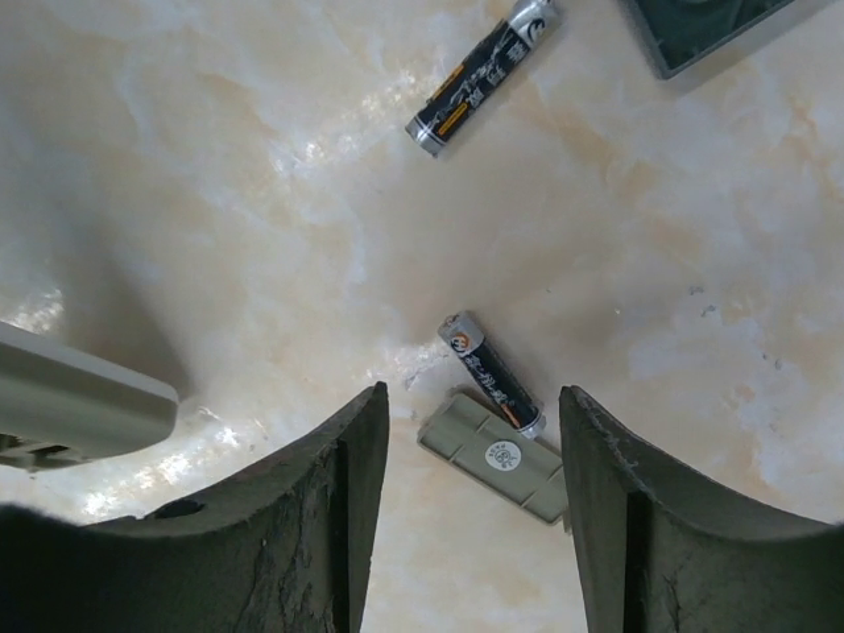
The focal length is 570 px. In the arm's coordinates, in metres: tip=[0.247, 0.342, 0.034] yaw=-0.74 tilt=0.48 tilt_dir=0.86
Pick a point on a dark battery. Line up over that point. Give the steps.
Dark battery: pixel (458, 330)
Spot straight below the gripper: (474, 376)
Gap right in the image ≈ -0.005 m
Gap up in the image ≈ 0.013 m
Image right, in the arm's axes = (cos(yaw), sin(yaw)) = (cos(-0.74), sin(-0.74)) = (0.738, -0.674)
Image up, in the arm's axes = (-sin(yaw), cos(yaw)) = (0.674, 0.738)
Move = gap right × image right + gap up × image up = -0.005 × (0.738, -0.674) + 0.013 × (0.674, 0.738) = (0.005, 0.013) m
Target = tip + move = (0.247, 0.342) + (0.005, 0.013) = (0.252, 0.355) m
Distance to move = √(0.005² + 0.013²) = 0.014 m
Lined up before moving (within 0.02 m)? 0.014 < 0.02, so yes
